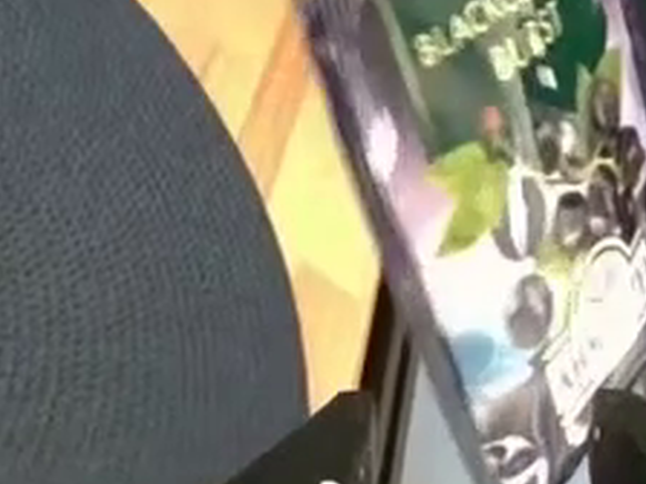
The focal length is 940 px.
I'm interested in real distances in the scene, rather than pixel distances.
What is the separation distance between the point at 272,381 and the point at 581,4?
0.259 meters

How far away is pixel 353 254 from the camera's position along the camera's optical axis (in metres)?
0.432

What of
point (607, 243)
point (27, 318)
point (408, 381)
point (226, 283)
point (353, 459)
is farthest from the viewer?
point (408, 381)

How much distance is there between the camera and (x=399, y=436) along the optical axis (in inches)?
15.75

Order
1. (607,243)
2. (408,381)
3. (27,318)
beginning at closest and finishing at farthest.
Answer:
(607,243)
(27,318)
(408,381)

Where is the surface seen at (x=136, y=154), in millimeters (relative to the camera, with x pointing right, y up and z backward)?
(-68, 32, -351)

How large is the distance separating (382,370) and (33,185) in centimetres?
17.2

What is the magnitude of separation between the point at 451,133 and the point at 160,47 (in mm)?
298

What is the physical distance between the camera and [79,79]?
1.130ft

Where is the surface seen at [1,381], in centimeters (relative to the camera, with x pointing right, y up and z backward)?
(-9.5, -4.2, -28.1)

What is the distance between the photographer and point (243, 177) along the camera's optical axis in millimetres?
390

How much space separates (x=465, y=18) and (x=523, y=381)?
0.146 feet

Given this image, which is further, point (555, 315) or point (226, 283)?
point (226, 283)

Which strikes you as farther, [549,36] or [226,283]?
[226,283]

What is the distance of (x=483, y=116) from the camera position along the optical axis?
0.108 m

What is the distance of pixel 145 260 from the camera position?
336 millimetres

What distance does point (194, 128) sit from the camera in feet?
1.249

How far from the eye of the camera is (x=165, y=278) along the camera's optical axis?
340 millimetres

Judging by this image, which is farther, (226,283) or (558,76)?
(226,283)

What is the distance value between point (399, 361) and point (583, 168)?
0.995 feet

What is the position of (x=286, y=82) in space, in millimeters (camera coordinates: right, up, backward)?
(-16, 75, -442)

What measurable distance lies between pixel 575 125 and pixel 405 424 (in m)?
0.299

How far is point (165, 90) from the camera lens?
37.6 cm
